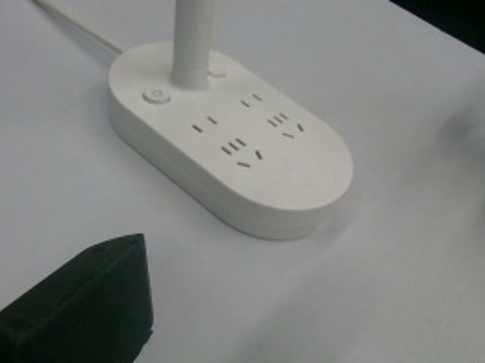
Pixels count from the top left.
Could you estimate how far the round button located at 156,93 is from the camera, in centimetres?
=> 24.8 centimetres.
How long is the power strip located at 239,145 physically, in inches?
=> 6.7 inches.
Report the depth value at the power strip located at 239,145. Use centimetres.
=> 24.3 centimetres.
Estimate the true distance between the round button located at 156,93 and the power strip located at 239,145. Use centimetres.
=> 6.2 centimetres.
